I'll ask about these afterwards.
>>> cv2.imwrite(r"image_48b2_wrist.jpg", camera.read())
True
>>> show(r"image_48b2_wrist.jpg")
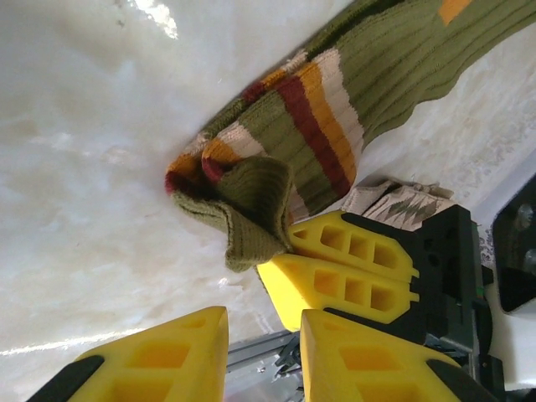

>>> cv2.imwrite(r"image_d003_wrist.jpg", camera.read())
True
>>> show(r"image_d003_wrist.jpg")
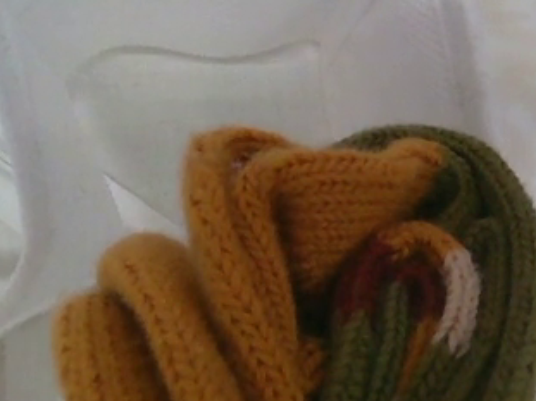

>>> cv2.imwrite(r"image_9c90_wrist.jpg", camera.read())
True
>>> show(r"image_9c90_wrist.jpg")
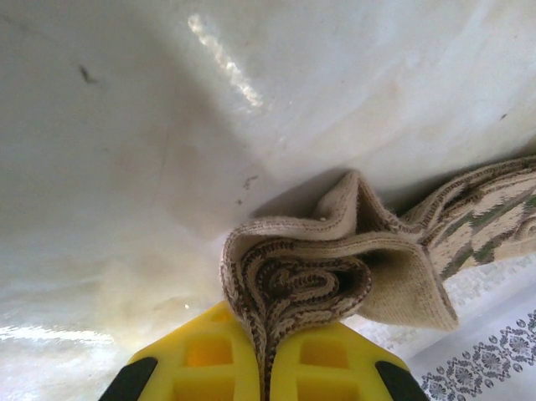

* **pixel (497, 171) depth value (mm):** 113
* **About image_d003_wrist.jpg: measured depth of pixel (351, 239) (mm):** 78
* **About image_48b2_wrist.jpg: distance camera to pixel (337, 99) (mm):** 146
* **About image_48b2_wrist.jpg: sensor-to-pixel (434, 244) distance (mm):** 161
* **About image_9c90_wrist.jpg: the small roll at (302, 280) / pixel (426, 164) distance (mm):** 50
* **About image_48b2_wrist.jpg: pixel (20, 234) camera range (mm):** 107
